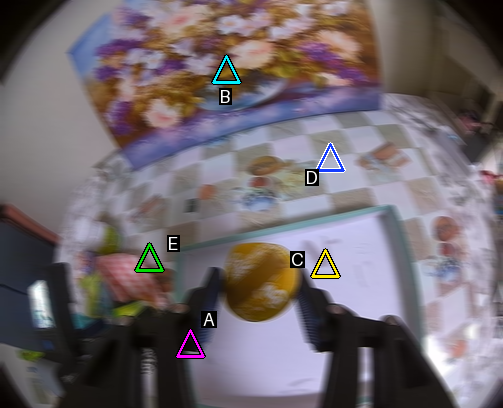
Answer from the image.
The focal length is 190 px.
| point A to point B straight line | 36.8 cm |
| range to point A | 6.1 cm |
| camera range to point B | 25.6 cm |
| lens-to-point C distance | 22.1 cm |
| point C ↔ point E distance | 28.0 cm |
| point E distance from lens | 29.8 cm |
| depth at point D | 27.8 cm |
